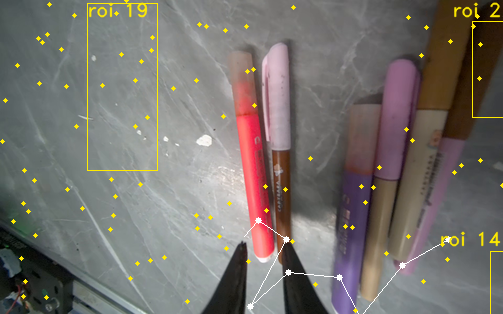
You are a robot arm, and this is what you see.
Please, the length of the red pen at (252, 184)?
I'd guess 135 mm.

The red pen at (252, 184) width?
Best guess: 15 mm.

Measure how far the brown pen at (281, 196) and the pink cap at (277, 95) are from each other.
Estimated: 60 mm.

